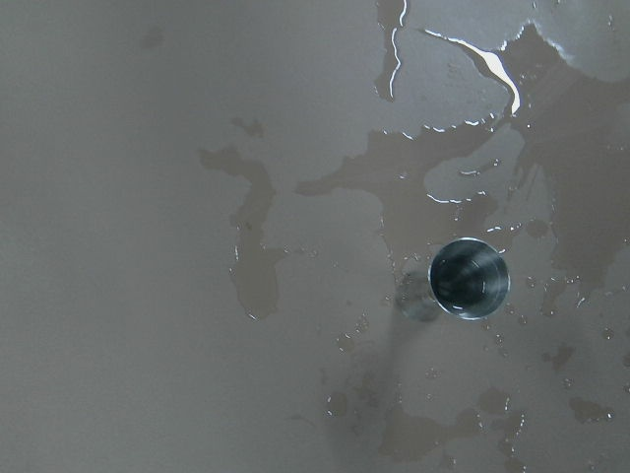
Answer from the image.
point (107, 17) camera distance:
42.5 centimeters.
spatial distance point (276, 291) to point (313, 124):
15.0 centimeters.
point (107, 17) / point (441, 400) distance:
44.8 centimeters.
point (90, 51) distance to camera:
41.8 centimeters.
